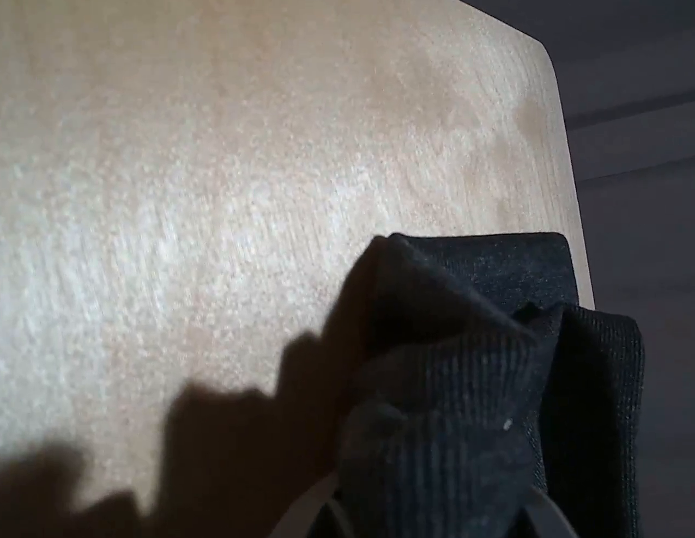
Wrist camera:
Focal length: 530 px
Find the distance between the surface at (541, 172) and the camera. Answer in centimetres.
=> 24.1 cm
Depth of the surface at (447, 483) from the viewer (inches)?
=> 3.1 in
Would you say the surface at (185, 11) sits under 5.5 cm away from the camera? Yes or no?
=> no
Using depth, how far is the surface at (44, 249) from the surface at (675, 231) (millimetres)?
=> 776 mm
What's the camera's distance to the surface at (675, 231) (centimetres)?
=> 67.5 cm
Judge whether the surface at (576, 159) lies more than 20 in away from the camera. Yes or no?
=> yes
